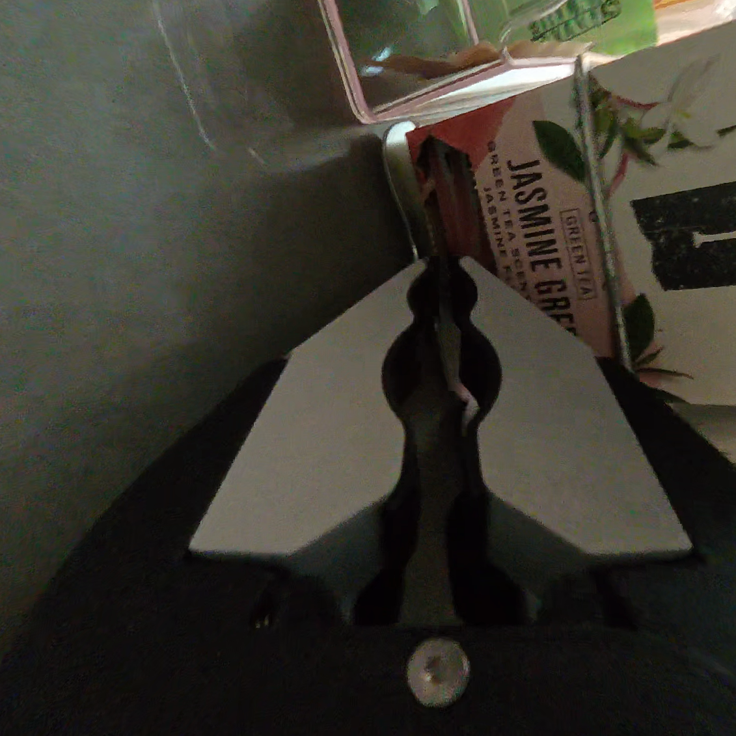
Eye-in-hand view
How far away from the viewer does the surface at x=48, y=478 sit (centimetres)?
10.2 centimetres

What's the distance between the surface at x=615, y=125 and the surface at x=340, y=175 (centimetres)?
7.5 centimetres

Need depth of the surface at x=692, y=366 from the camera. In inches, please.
4.8 inches

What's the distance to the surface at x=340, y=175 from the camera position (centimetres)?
14.6 centimetres

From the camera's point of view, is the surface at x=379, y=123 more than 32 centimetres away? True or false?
False

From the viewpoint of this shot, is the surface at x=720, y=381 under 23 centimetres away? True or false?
True

